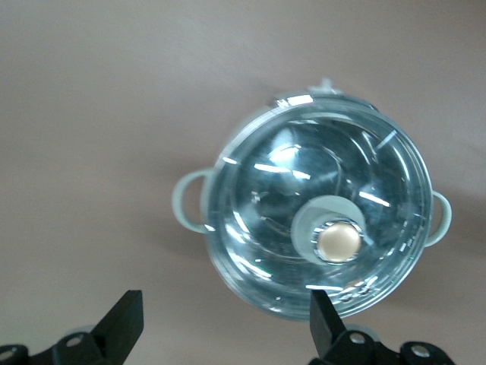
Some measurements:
measured depth of the lid ... 26.4 cm.
the lid width across ... 24.1 cm.
